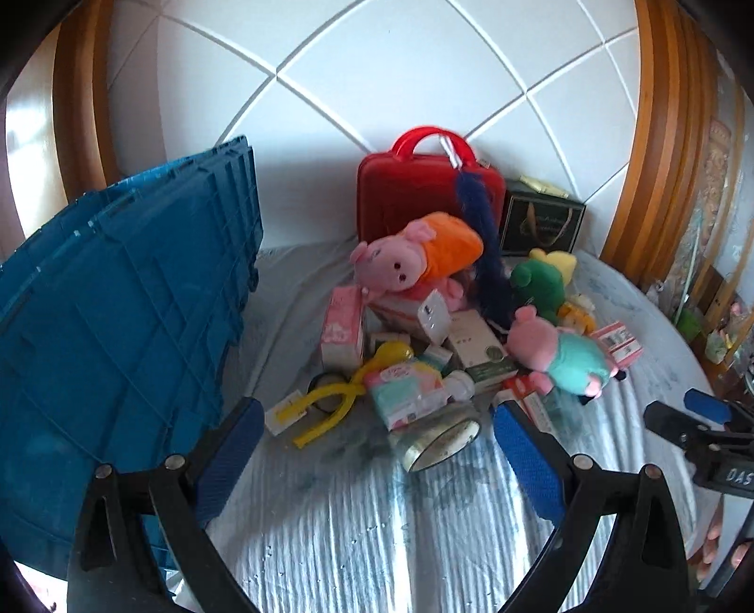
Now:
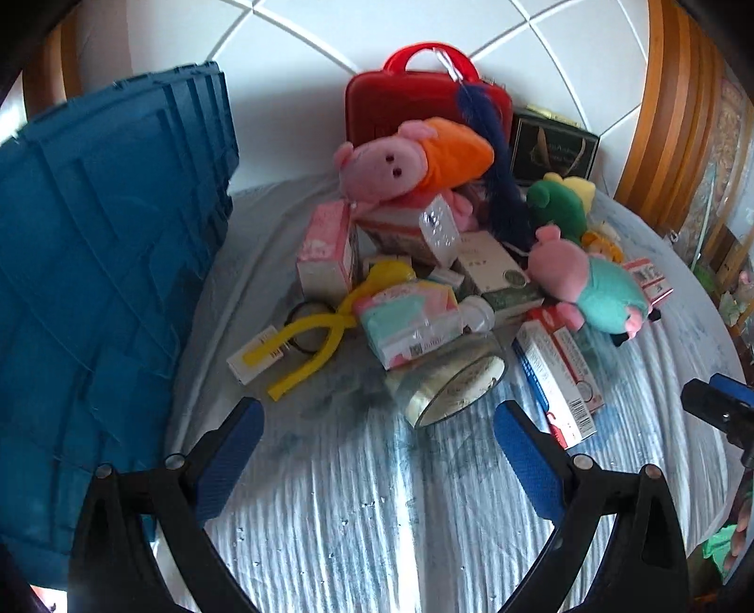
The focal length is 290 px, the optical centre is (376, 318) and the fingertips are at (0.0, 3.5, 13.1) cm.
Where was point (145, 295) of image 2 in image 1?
[204, 367]
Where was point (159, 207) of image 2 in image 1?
[211, 291]
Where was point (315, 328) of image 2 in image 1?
[333, 395]
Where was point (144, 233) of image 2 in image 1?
[202, 316]
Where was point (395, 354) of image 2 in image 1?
[396, 420]
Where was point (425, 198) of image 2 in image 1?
[423, 292]
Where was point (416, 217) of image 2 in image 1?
[415, 308]
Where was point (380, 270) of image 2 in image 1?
[385, 349]
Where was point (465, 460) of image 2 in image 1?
[447, 497]
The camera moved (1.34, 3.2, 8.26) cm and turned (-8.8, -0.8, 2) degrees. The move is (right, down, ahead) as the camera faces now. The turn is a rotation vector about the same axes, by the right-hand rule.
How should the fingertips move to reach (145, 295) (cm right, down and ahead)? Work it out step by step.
Same point in image 1: (204, 367)
Lens distortion: too large to triangulate
Estimated depth ≈ 17.1 cm
Right of the camera ≈ -17.9 cm
Down from the camera ≈ -1.8 cm
From the fingertips = (right, down, depth) - fingertips = (-17.9, -1.8, 17.1) - (0.0, 3.5, 13.1) = (-17.9, -5.3, 4.0) cm
Would closing now pinch that exact spot? no
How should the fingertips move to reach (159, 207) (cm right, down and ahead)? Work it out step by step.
Same point in image 1: (211, 291)
Lens distortion: too large to triangulate
Estimated depth ≈ 18.5 cm
Right of the camera ≈ -18.8 cm
Down from the camera ≈ -9.6 cm
From the fingertips = (right, down, depth) - fingertips = (-18.8, -9.6, 18.5) - (0.0, 3.5, 13.1) = (-18.8, -13.1, 5.4) cm
Would closing now pinch that exact spot? no
